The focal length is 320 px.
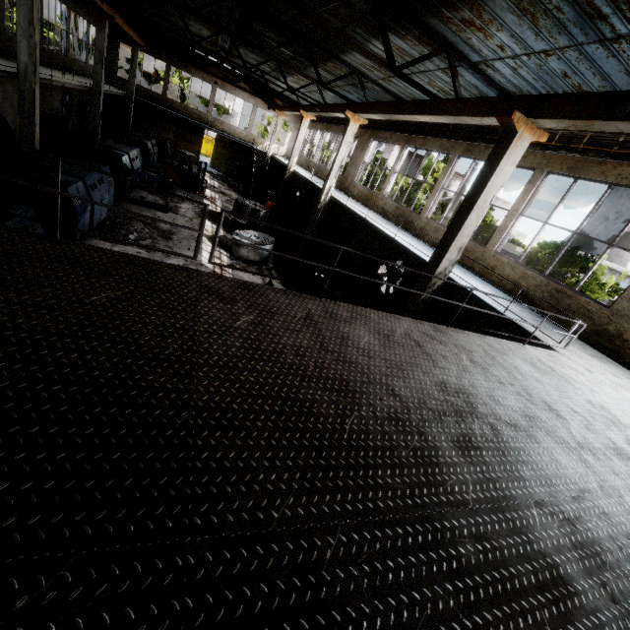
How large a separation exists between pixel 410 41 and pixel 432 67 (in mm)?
1511

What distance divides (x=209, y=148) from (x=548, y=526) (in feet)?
173

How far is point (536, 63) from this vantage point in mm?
8148

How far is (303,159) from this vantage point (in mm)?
30719

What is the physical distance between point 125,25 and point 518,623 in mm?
31114

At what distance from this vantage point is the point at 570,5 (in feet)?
19.5

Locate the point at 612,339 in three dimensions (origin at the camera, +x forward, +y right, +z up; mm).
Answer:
(7242, 6846, -554)

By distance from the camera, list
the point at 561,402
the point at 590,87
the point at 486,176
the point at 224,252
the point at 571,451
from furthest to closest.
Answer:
the point at 224,252 > the point at 590,87 > the point at 486,176 > the point at 561,402 > the point at 571,451

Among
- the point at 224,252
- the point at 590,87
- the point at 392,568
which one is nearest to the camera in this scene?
the point at 392,568

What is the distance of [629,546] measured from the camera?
2.09m

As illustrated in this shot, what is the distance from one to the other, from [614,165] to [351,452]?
10.4m

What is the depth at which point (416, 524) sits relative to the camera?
163 cm

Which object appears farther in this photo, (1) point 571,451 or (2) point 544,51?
(2) point 544,51

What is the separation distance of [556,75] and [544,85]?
78 centimetres

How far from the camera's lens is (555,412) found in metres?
3.49

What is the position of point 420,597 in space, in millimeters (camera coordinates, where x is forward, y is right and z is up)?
(1335, 448, -1195)

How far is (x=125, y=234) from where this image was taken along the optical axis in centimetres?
1251

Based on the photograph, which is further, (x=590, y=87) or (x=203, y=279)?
(x=590, y=87)

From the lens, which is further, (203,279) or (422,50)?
(422,50)

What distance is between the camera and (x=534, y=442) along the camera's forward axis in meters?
2.77

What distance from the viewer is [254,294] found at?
10.5ft

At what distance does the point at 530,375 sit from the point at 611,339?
4.99m

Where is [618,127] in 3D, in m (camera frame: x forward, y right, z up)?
(5.49, 5.29, 3.27)
